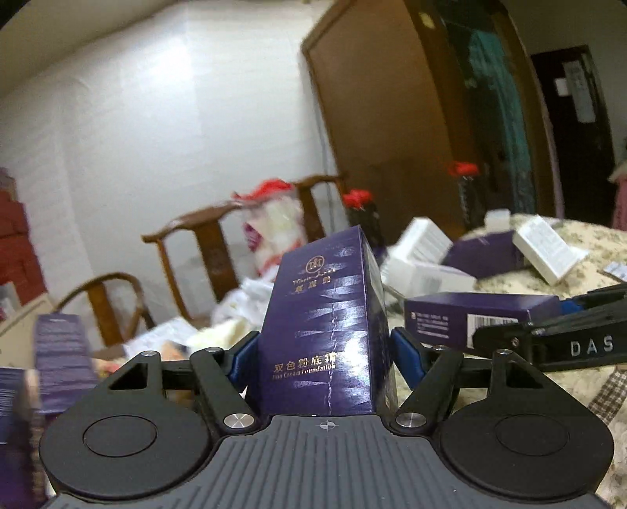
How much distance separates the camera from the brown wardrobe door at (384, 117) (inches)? About 41.8 in from the camera.
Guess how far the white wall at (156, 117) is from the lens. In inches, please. Its depth is about 43.0 in.
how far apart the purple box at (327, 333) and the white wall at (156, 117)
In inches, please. Roughly 57.1 in.
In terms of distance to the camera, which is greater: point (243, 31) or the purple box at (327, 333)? Point (243, 31) is farther.
